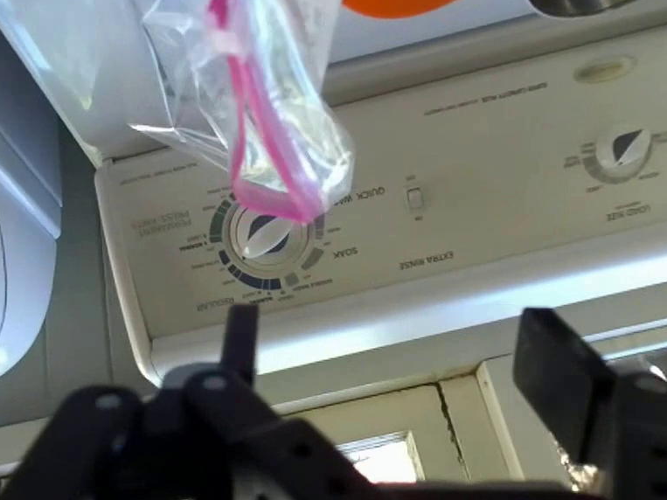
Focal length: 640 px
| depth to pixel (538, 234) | 21 inches |
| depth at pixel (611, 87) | 22 inches |
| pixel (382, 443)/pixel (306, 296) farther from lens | pixel (382, 443) |
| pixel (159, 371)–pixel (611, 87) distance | 17 inches |
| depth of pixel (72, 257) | 34 inches |
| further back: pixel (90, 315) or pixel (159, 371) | pixel (90, 315) |
